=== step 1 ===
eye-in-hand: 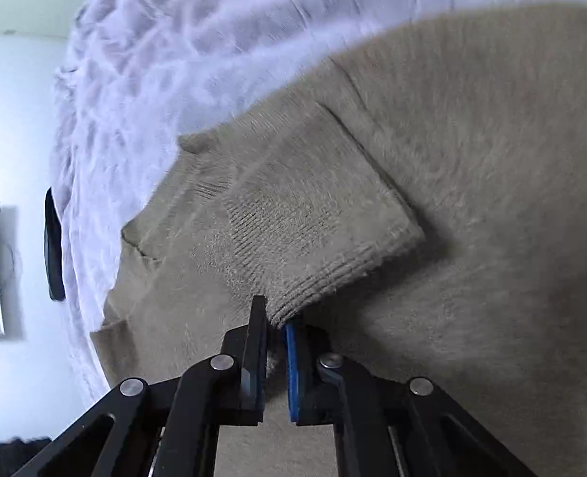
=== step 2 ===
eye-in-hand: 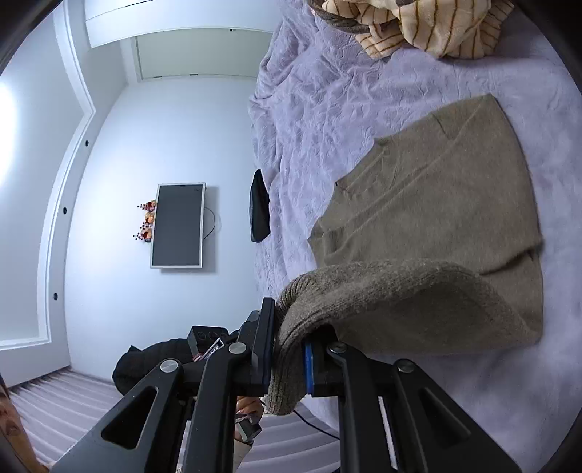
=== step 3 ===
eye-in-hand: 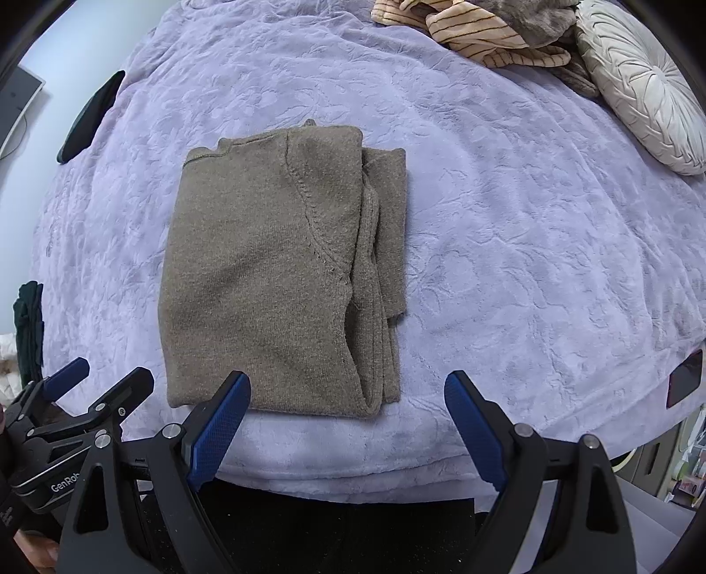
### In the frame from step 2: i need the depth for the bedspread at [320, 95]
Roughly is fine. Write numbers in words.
Forty-seven centimetres.

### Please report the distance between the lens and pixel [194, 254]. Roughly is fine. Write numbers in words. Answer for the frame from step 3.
Twenty-one centimetres.

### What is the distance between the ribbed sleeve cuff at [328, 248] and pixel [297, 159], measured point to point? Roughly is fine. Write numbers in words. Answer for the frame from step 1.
Four centimetres.

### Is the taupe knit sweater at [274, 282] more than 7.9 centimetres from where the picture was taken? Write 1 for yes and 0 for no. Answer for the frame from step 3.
1

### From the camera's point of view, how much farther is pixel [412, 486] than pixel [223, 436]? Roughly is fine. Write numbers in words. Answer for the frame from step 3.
Fourteen centimetres.

